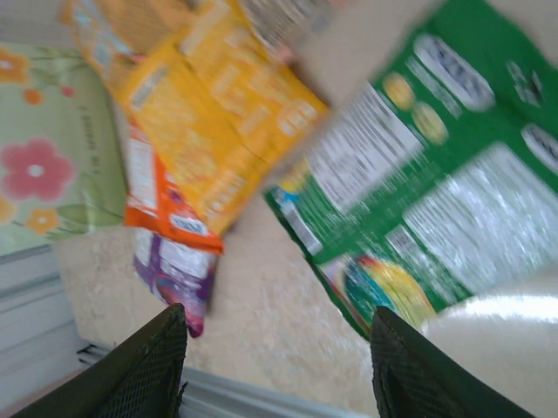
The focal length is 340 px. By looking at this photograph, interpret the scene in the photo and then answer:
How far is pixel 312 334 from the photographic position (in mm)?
283

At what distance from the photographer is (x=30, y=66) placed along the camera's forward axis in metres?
0.341

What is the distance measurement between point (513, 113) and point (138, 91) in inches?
10.37

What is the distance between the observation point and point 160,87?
26.9cm

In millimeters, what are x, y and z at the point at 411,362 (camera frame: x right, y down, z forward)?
(27, 32, 70)

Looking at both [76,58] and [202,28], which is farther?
[76,58]

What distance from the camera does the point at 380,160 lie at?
0.187 meters

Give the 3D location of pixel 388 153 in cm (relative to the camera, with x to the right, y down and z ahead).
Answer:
(6.0, -2.8, 18.3)

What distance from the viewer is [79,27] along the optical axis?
0.342 meters

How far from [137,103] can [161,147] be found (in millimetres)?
45

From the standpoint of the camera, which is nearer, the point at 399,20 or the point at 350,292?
the point at 399,20

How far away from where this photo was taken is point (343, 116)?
0.658 feet

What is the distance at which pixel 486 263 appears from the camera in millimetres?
168

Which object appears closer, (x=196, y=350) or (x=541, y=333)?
(x=541, y=333)

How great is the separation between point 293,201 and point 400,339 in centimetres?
15.6

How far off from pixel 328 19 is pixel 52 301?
2.701ft

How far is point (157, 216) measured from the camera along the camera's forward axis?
33.0cm
